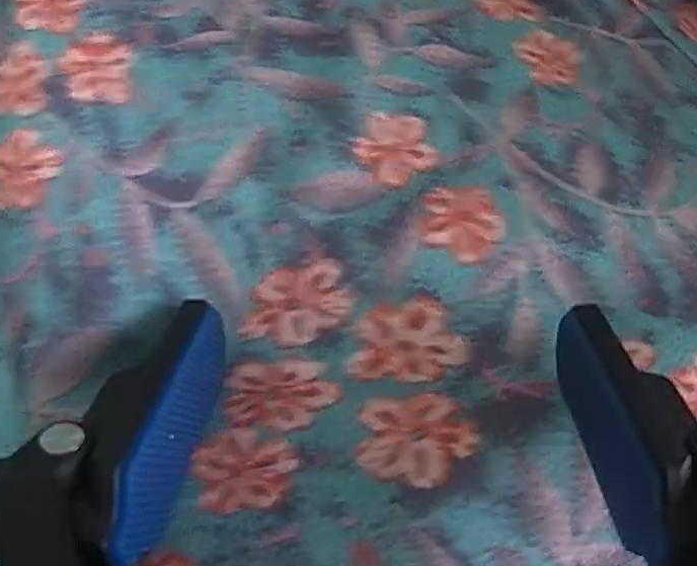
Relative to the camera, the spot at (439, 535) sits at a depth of 0.100 m.
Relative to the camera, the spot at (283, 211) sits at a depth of 0.128 m.
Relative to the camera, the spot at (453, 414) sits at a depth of 0.111 m.
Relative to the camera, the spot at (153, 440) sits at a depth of 0.083 m.
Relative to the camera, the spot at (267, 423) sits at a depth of 0.107 m.
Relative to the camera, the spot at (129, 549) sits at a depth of 0.071 m.
